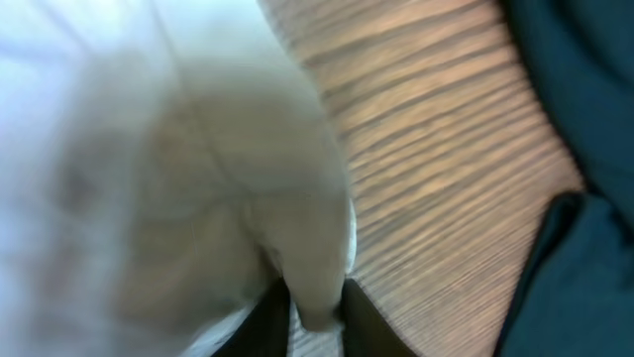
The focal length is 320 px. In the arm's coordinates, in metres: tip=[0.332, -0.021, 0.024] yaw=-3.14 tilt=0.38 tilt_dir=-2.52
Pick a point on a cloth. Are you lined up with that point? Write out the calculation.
Cloth: at (571, 312)
Where the gripper would land: (313, 295)
Error right in the image ≈ 0.153 m
Error up in the image ≈ -0.053 m
Image right, in the arm's axes = (cos(yaw), sin(yaw)) = (cos(-3.14), sin(-3.14)) = (-1.000, -0.002)
Image up, in the arm's axes = (-sin(yaw), cos(yaw)) = (0.002, -1.000)
Move = error right × image right + error up × image up = 0.153 × (-1.000, -0.002) + (-0.053) × (0.002, -1.000) = (-0.153, 0.053) m
Goal = tip + move = (0.332, -0.021) + (-0.153, 0.053) = (0.179, 0.032) m
Length of the move = √((-0.153)² + 0.053²) = 0.162 m
Lined up (within 0.02 m)? 0.162 ≥ 0.02, so no
